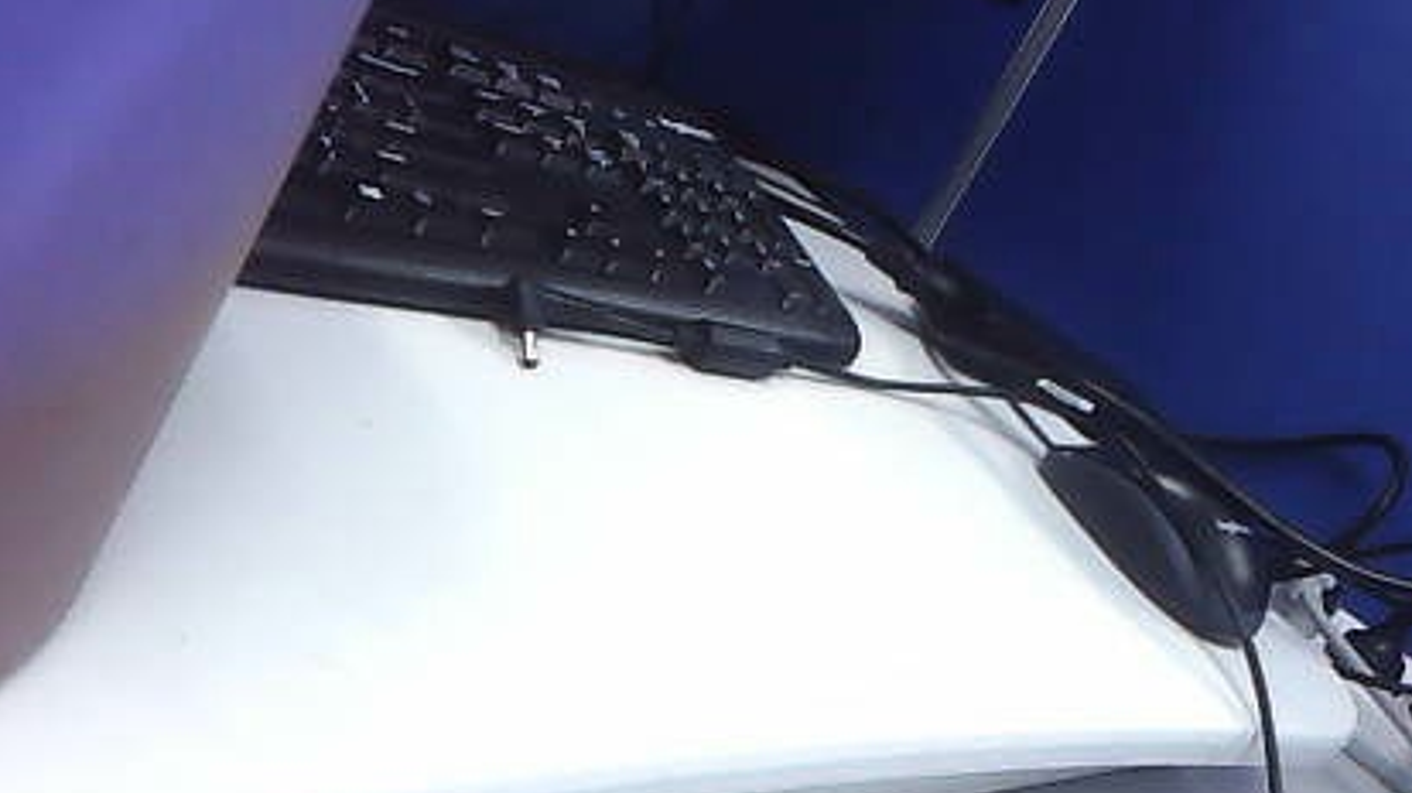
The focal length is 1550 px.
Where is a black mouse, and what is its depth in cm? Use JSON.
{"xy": [1188, 555], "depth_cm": 55.7}
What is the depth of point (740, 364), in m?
0.543
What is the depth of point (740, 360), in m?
0.543
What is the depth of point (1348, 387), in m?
0.815
